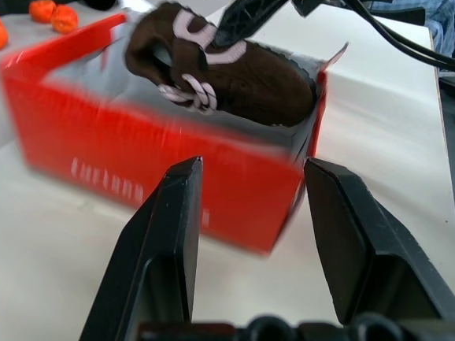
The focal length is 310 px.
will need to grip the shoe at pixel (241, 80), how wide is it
5.1cm
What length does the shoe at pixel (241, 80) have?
12.8cm
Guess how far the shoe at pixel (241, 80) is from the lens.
20.0cm
